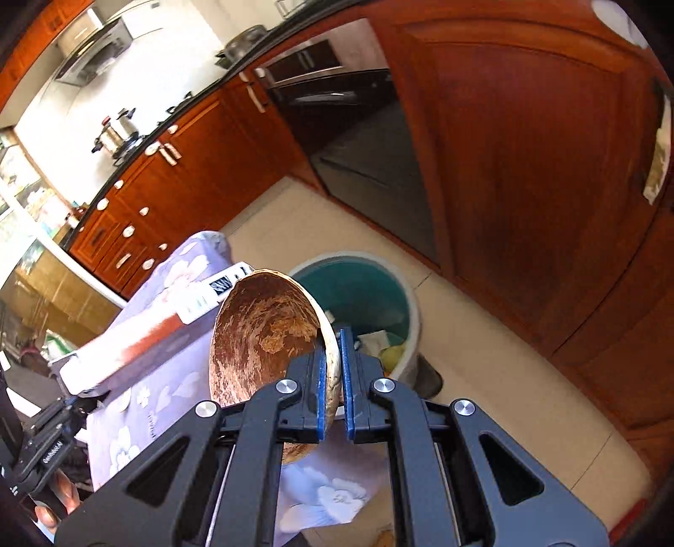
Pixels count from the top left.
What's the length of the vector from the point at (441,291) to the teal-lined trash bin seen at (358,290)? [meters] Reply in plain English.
0.412 m or so.
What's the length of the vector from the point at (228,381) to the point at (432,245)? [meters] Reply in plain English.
0.580 m or so.
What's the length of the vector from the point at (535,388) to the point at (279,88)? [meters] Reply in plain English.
1.059 m or so.
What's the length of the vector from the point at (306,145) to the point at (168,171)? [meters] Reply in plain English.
0.787 m or so.
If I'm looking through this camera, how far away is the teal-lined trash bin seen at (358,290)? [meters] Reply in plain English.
Roughly 0.426 m from the viewpoint.
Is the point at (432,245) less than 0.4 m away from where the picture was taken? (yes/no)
no
